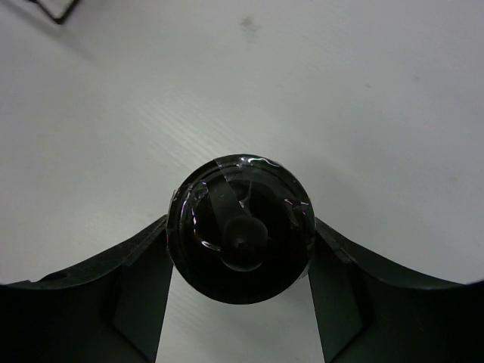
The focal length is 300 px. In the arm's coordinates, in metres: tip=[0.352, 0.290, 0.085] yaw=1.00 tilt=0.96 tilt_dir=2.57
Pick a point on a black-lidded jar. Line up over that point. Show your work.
Black-lidded jar: pixel (240, 227)
Spot straight below the gripper: (239, 222)
Error right in the image ≈ 0.001 m
Error up in the image ≈ 0.000 m
Image right, in the arm's axes = (cos(yaw), sin(yaw)) = (cos(1.00), sin(1.00)) = (0.540, 0.841)
Image up, in the arm's axes = (-sin(yaw), cos(yaw)) = (-0.841, 0.540)
Move = error right × image right + error up × image up = 0.001 × (0.540, 0.841) + 0.000 × (-0.841, 0.540) = (0.001, 0.001) m
New position = tip + move = (0.352, 0.290) + (0.001, 0.001) = (0.353, 0.291) m
Length of the move = √(0.001² + 0.001²) = 0.001 m
Lined up before moving (within 0.02 m)? 0.001 < 0.02, so yes
